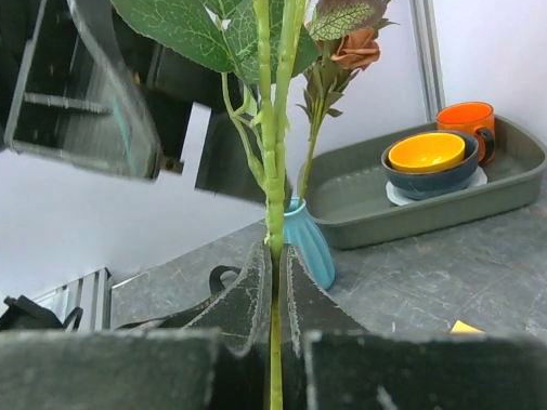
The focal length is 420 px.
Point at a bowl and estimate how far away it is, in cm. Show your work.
Position in the image: (425, 153)
Opposite edges: (388, 158), (464, 147)
Size in pixels = sqrt((464 - 388)^2 + (158 - 147)^2) = 77 px
Real size ≈ 11.0 cm
Depth = focal length * real size / size in pixels = 420 * 11.0 / 77 = 60.0 cm
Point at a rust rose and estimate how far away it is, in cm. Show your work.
Position in the image: (357, 52)
Opposite edges: (332, 54), (378, 46)
Size in pixels = sqrt((378 - 332)^2 + (54 - 46)^2) = 47 px
Real size ≈ 4.4 cm
Depth = focal length * real size / size in pixels = 420 * 4.4 / 47 = 39.3 cm
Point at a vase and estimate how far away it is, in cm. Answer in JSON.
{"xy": [302, 232], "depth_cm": 50.9}
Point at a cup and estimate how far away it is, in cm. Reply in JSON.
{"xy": [471, 117], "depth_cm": 68.1}
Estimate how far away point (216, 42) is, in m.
0.147
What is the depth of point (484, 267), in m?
0.503
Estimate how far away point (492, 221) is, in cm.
57.2
